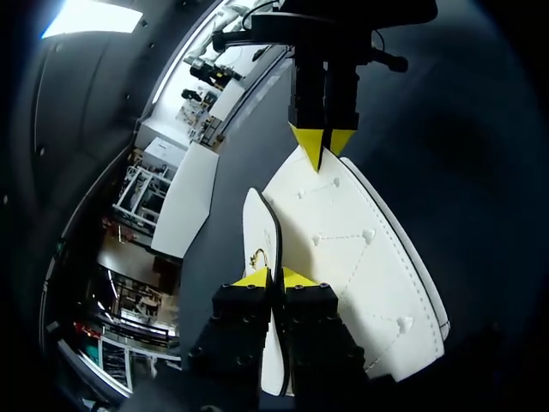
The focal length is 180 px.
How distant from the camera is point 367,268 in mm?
84

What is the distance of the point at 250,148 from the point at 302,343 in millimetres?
475

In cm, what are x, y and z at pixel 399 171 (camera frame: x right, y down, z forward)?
(11.1, -3.0, 13.2)

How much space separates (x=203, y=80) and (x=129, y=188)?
303.6 cm

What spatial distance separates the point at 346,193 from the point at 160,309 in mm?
4580

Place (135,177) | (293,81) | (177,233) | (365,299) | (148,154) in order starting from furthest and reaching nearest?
(148,154) → (135,177) → (177,233) → (293,81) → (365,299)

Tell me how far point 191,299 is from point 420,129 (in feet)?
1.941

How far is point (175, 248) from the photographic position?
62.1cm

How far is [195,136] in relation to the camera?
4.986 m

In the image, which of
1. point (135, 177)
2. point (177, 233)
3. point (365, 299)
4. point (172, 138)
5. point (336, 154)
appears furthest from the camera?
point (172, 138)

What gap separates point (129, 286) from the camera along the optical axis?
9.158 feet

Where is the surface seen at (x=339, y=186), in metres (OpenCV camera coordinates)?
(0.044, -0.012, 0.117)

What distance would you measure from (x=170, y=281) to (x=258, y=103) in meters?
4.312

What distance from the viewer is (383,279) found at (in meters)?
0.073

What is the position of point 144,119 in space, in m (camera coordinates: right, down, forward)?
(-4.158, -2.720, 4.251)

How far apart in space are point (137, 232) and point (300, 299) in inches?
129.23

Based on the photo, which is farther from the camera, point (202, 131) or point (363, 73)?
point (202, 131)

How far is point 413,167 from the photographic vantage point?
0.121 m

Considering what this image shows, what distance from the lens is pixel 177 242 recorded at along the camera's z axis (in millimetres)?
601

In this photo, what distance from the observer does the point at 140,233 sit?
2.400m

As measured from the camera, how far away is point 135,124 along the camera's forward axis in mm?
3969

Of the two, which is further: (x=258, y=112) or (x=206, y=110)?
(x=206, y=110)

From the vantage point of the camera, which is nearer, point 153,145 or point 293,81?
point 293,81
